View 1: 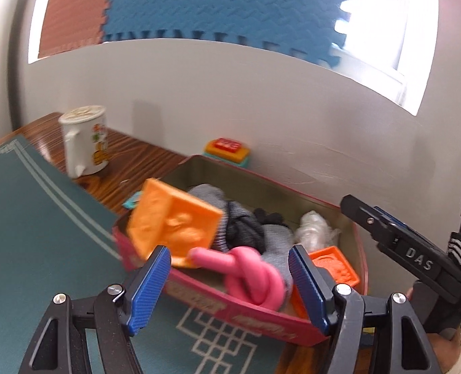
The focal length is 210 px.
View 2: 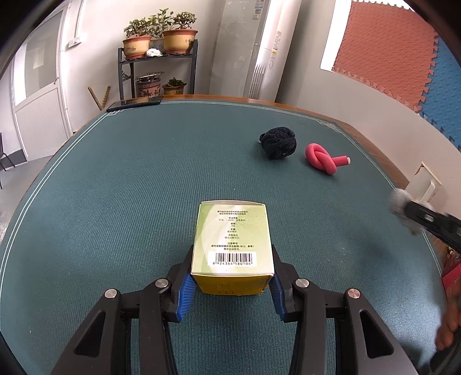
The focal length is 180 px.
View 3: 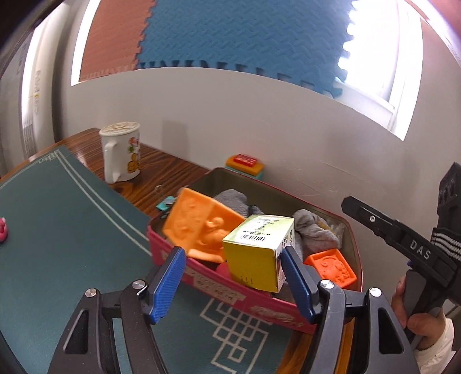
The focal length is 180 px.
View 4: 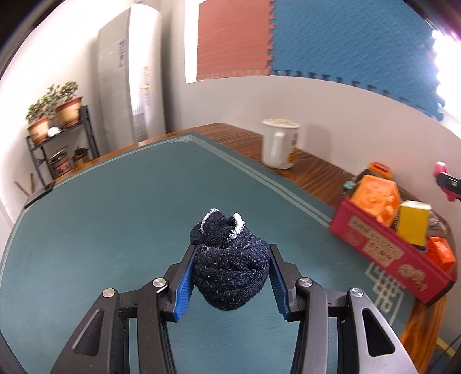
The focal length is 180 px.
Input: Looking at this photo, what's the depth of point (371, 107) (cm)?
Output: 27.8
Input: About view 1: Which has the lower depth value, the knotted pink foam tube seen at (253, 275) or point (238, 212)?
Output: knotted pink foam tube seen at (253, 275)
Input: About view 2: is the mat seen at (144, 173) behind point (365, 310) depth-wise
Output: yep
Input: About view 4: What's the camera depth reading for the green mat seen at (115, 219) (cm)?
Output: 26.5
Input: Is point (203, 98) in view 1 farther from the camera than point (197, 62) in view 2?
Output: nope
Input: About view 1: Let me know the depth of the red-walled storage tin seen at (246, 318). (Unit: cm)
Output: 14.3
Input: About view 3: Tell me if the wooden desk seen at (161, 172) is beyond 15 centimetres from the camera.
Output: yep
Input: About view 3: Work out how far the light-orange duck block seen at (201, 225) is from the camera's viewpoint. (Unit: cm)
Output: 14.6
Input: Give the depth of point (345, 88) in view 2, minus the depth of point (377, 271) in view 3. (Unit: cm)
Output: 29.0
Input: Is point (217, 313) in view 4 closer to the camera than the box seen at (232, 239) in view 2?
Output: nope
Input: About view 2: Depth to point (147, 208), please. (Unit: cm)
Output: 16.2
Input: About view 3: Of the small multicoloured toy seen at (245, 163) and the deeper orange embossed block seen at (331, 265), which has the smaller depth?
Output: deeper orange embossed block
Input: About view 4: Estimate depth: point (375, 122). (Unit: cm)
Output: 28.9
